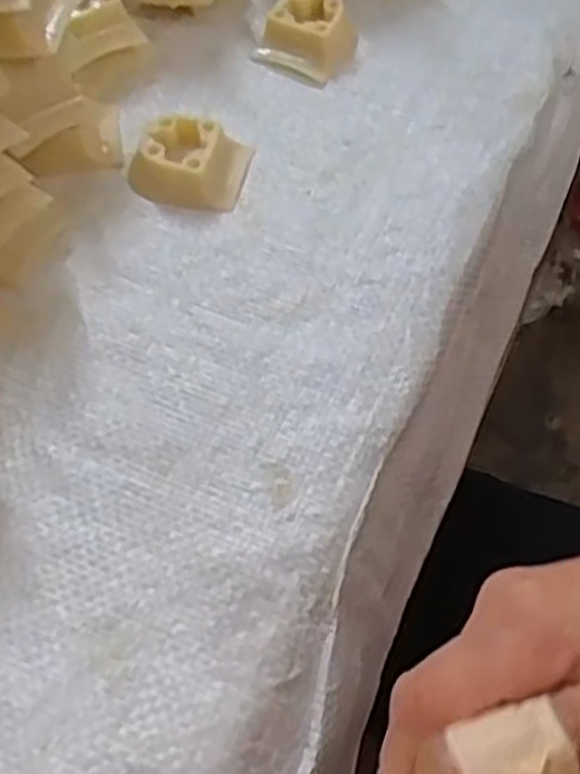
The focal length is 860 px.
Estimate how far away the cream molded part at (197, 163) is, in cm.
34.3
